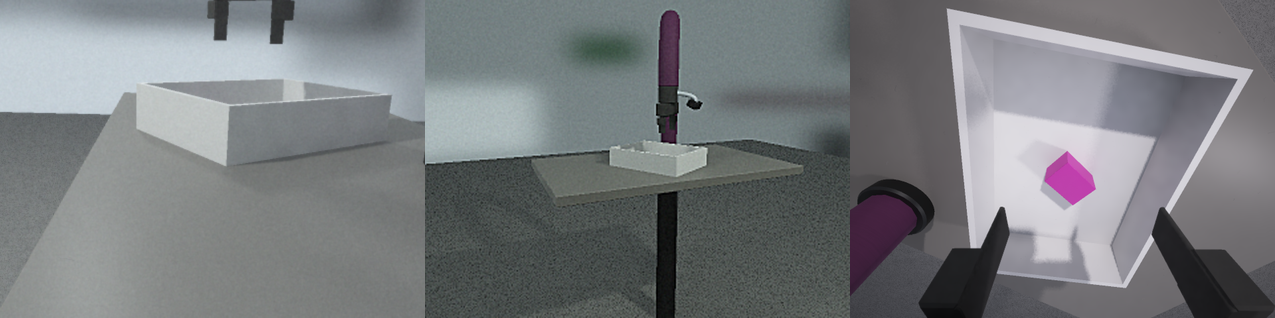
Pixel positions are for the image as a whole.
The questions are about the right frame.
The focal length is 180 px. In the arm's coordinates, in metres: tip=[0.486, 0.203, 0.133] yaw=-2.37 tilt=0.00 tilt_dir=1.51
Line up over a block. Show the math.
Block: at (1070, 178)
Spot straight below the gripper: (1072, 146)
Offset right in the image ~ -0.003 m
Offset up in the image ~ -0.026 m
Image right, in the arm's axes = (cos(yaw), sin(yaw)) = (cos(-2.37), sin(-2.37)) = (-0.717, -0.697)
Image up, in the arm's axes = (-sin(yaw), cos(yaw)) = (0.697, -0.717)
Move = offset right * image right + offset up * image up = -0.003 * (-0.717, -0.697) + (-0.026) * (0.697, -0.717) = (-0.016, 0.021) m
New position = tip + move = (0.486, 0.203) + (-0.016, 0.021) = (0.470, 0.224) m
Distance to move = sqrt((-0.016)**2 + 0.021**2) = 0.026 m
Lined up before the move (within 0.02 m)? 0.026 >= 0.02, so no
